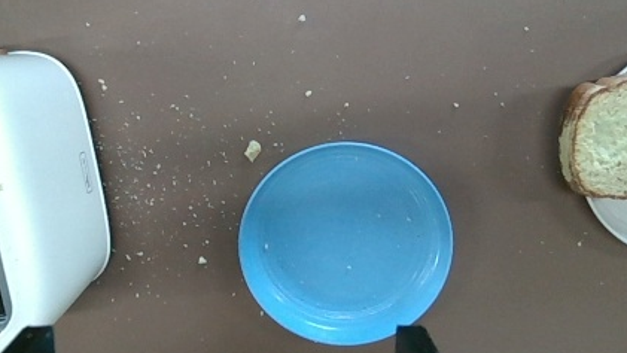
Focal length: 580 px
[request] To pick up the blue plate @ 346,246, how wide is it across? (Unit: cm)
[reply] 19.7 cm
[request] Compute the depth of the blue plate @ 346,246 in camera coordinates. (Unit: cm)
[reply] 55.3 cm
